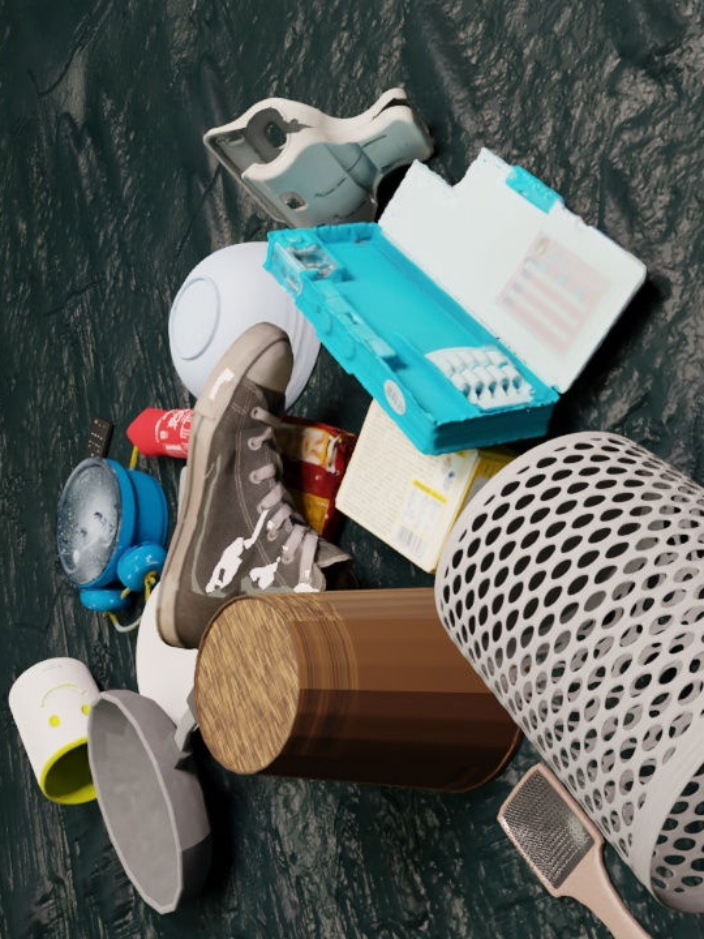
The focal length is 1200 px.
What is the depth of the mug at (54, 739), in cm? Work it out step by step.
Edge pixels: (59, 657), (55, 803)
True size ≈ 13.1 cm
Size in the image = √((59 − 55)² + (803 − 657)²) = 146 px
Depth = focal length × true size ÷ size in the image = 1200 × 13.1 ÷ 146 = 107.7 cm
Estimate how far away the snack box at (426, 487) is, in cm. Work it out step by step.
Edge pixels: (369, 404), (514, 457)
True size ≈ 9.8 cm
Size in the image = √((514 − 369)² + (457 − 404)²) = 154 px
Depth = focal length × true size ÷ size in the image = 1200 × 9.8 ÷ 154 = 76.4 cm
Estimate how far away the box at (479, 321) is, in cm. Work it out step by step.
Edge pixels: (338, 224), (539, 437)
True size ≈ 18.7 cm
Size in the image = √((539 − 338)² + (437 − 224)²) = 293 px
Depth = focal length × true size ÷ size in the image = 1200 × 18.7 ÷ 293 = 76.6 cm
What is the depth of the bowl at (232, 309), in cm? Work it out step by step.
Edge pixels: (220, 249), (292, 404)
True size ≈ 13.7 cm
Size in the image = √((292 − 220)² + (404 − 249)²) = 171 px
Depth = focal length × true size ÷ size in the image = 1200 × 13.7 ÷ 171 = 96.1 cm
